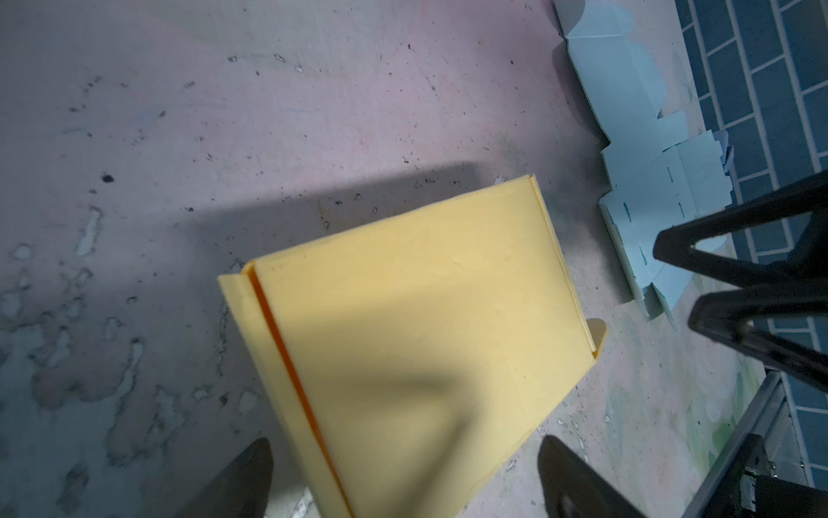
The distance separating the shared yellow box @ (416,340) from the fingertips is 3 cm.
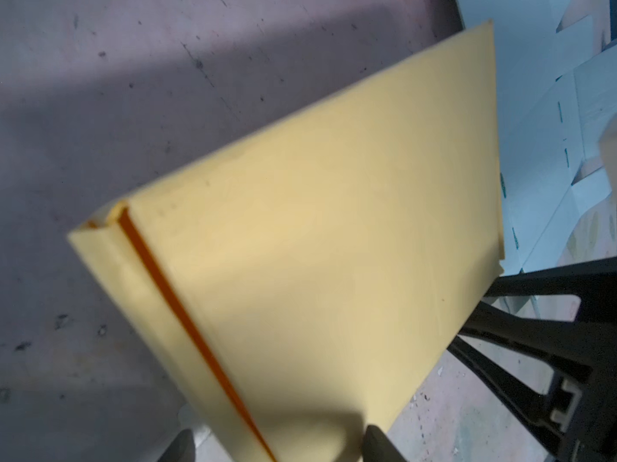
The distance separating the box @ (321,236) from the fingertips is 6 cm.
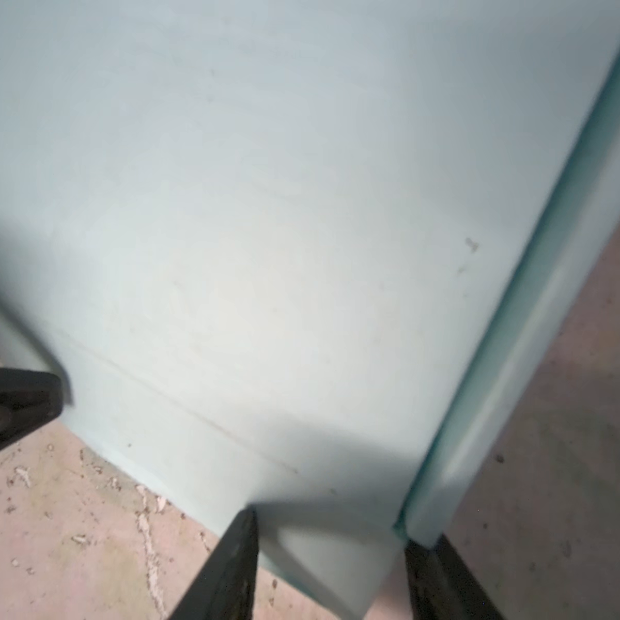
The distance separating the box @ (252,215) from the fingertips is 8 cm.
